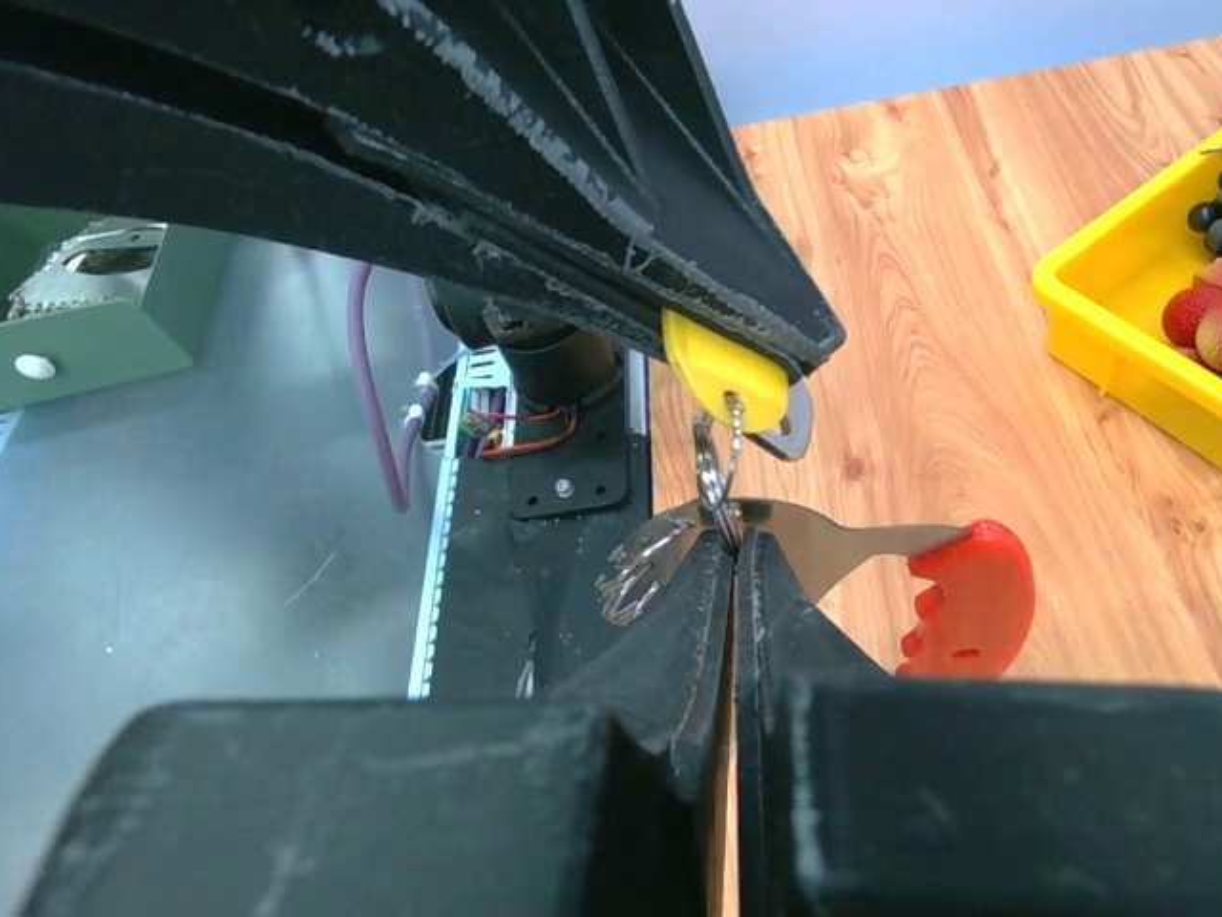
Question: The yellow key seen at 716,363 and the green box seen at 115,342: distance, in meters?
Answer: 0.624

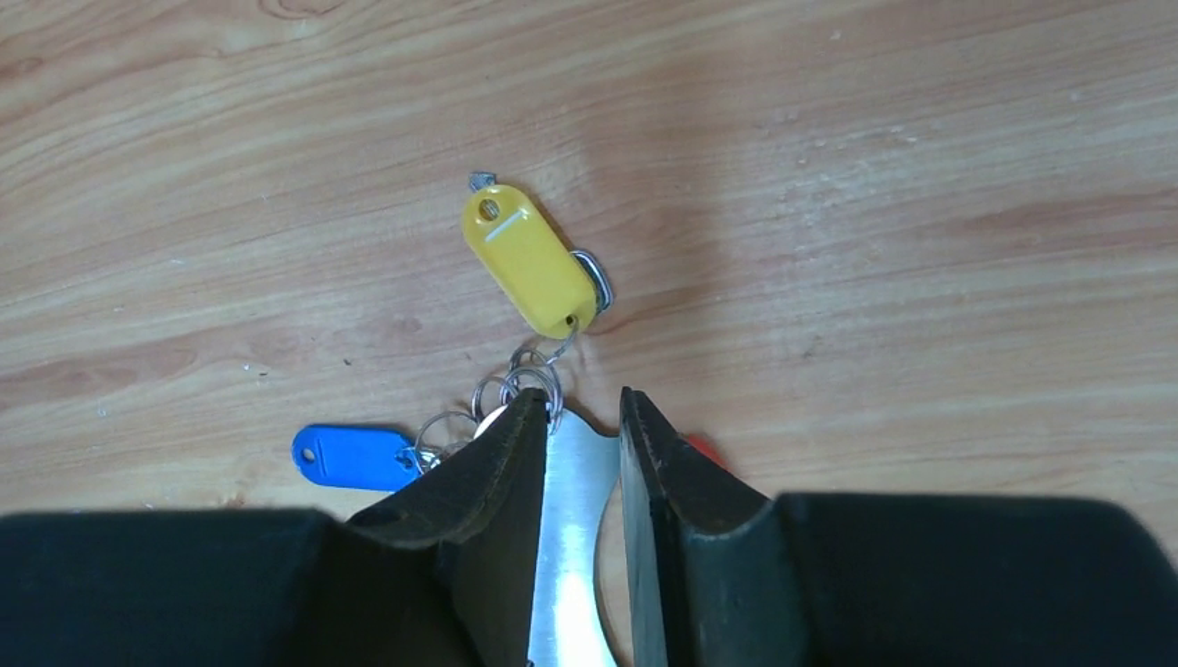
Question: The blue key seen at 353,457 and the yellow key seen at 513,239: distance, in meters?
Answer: 0.096

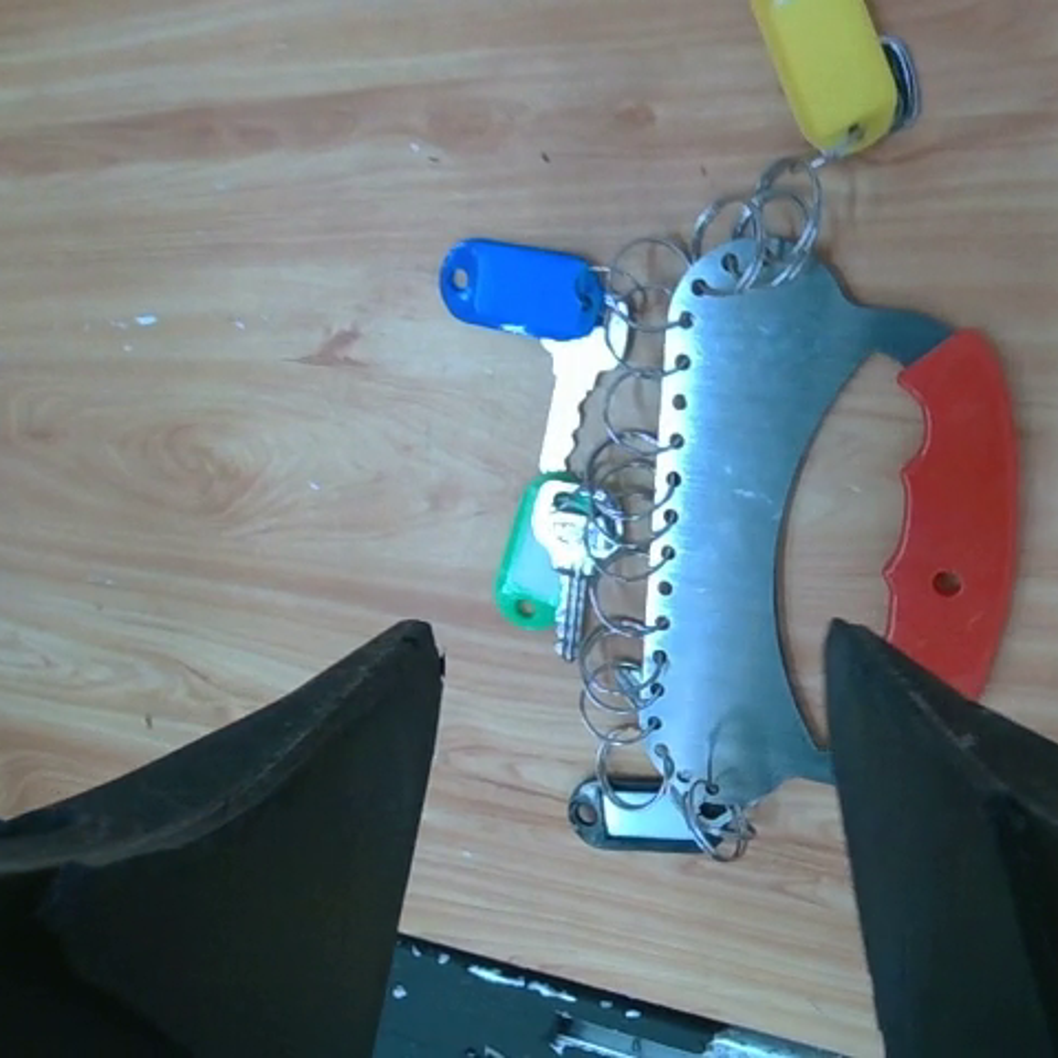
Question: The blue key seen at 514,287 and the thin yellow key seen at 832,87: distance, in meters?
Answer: 0.092

